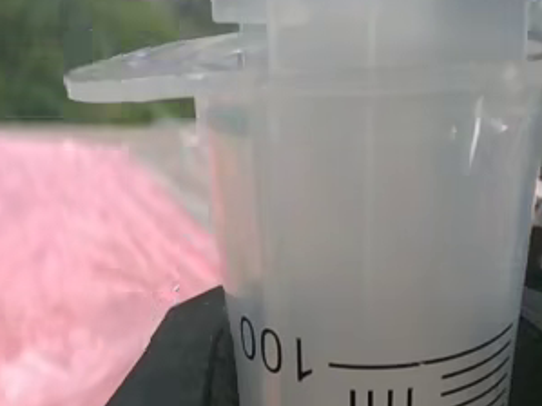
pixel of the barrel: 377,372
